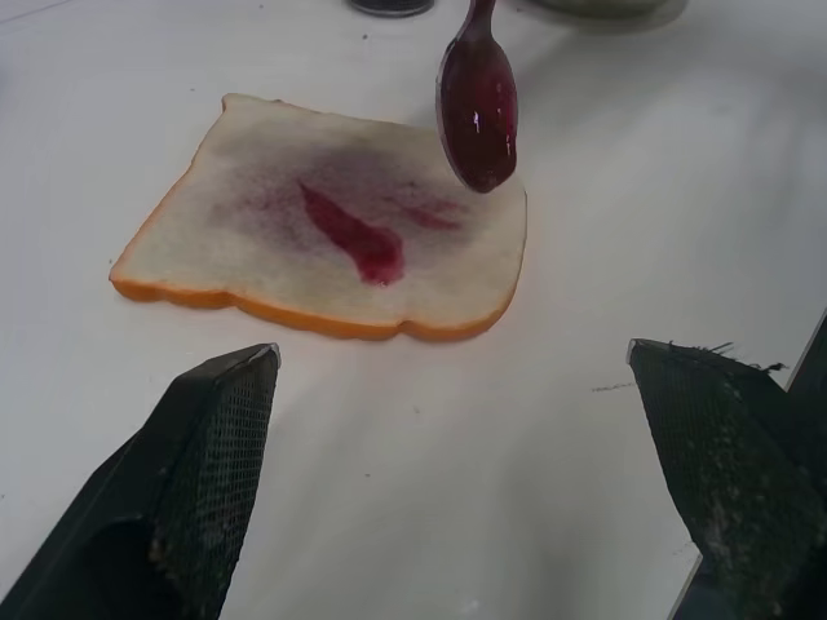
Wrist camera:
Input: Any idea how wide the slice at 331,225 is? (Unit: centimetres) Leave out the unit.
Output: 12.7
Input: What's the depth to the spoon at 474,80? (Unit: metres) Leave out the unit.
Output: 0.137
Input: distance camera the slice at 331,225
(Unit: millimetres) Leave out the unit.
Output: 178
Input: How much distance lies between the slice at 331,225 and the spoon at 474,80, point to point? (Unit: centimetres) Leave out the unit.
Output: 6.9
